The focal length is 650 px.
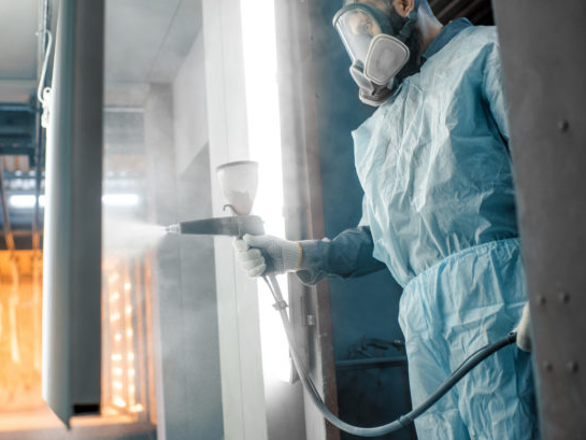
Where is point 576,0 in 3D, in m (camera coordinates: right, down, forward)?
(0.31, -0.24, 0.73)

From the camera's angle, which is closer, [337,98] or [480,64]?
[480,64]

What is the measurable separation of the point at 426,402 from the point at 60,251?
3.29 ft

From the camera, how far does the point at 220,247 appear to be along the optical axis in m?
2.74

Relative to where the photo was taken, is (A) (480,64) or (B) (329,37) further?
(B) (329,37)

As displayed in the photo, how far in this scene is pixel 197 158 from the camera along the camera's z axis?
4.00 metres

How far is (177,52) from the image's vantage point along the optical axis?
4091 millimetres

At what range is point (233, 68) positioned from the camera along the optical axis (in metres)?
2.53

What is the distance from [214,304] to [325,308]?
2.28 metres

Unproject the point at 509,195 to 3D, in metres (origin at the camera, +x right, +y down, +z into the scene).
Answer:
(0.45, -0.05, 1.40)

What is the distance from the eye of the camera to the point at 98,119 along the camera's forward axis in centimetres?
64

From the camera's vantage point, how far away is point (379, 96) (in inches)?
68.2

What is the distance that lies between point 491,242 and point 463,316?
167 mm

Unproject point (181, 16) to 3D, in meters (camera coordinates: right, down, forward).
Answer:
(-0.64, -1.16, 3.70)

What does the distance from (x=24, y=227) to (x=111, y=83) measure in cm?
462

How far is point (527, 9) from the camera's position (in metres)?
0.77

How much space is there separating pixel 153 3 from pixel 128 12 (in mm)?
180

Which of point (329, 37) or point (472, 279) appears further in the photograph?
point (329, 37)

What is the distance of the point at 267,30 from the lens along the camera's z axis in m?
2.29

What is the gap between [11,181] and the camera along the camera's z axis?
701 cm

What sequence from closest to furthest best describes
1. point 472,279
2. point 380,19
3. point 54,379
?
1. point 54,379
2. point 472,279
3. point 380,19

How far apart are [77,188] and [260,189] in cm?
163

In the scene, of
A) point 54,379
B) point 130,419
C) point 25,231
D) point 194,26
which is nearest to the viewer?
point 54,379
